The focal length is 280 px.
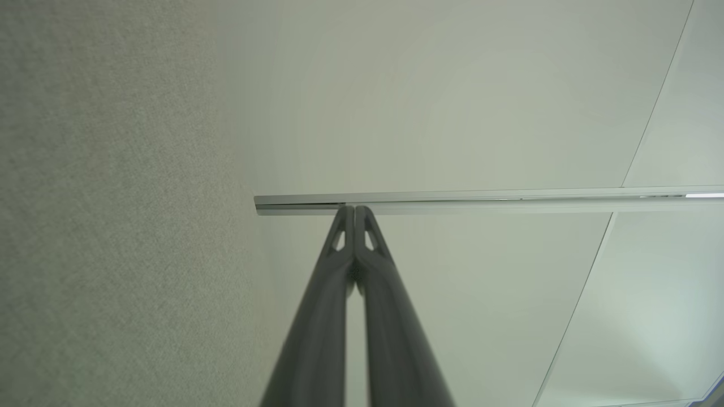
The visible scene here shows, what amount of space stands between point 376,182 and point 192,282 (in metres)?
0.52

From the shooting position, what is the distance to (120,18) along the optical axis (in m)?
0.18

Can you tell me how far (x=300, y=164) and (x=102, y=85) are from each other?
0.53 meters

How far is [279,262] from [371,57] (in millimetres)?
577

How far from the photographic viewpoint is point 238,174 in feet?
1.15

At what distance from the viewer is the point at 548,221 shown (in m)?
0.69

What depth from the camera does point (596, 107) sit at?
1.964 ft

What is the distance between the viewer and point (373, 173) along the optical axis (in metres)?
0.70

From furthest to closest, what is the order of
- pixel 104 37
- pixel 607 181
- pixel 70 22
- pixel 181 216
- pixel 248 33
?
pixel 607 181 > pixel 248 33 > pixel 181 216 > pixel 104 37 > pixel 70 22

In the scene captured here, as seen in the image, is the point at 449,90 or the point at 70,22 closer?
the point at 70,22

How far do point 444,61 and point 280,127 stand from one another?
40.0 cm

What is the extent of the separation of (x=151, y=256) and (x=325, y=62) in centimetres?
53.1

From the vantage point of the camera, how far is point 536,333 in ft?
2.75

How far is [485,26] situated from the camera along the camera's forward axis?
56.6 centimetres

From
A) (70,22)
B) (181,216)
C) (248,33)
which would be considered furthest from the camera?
(248,33)

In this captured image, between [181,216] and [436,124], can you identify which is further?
[436,124]

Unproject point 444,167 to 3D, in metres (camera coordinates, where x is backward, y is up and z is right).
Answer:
(-0.688, 0.070, 0.208)

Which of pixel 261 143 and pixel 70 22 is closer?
pixel 70 22

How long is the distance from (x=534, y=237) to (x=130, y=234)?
0.81m

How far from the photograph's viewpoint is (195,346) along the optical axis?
0.24 m

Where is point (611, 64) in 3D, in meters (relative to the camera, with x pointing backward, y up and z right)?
(-0.567, 0.282, 0.538)

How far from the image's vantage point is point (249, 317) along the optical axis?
0.36 m

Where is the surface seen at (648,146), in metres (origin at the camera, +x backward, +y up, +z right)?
(-0.607, 0.115, 0.662)
